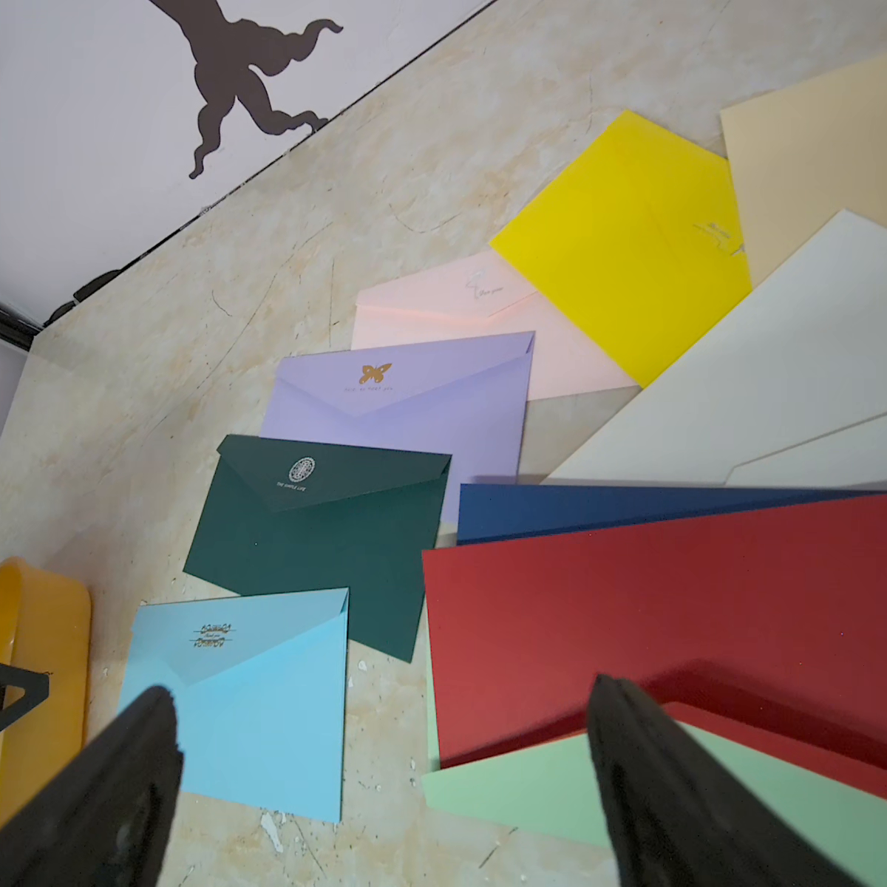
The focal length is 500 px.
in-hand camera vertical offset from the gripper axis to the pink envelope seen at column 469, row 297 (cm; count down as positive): -0.9
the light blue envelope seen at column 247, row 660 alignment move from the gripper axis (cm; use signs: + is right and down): [-9.5, 19.3]
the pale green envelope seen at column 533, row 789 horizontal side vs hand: right
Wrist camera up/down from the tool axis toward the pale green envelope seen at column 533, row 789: down
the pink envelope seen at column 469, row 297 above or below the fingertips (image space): above
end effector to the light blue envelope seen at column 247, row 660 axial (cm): 17.1
